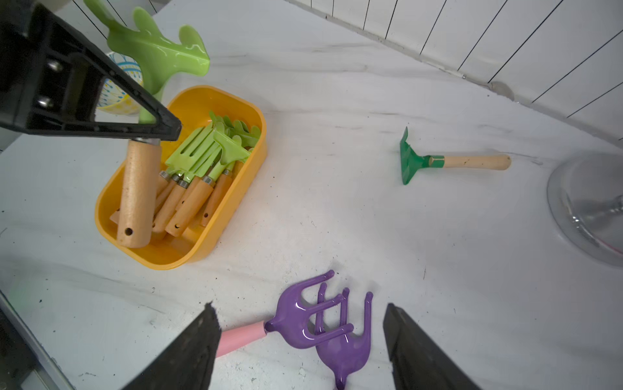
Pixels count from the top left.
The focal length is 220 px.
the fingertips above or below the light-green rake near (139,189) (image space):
below
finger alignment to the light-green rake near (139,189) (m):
left by 0.15, up by 0.00
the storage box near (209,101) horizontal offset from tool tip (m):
left by 0.16
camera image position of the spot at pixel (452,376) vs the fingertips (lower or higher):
lower
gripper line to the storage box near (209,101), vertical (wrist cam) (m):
up by 0.06
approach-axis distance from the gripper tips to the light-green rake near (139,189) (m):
0.11
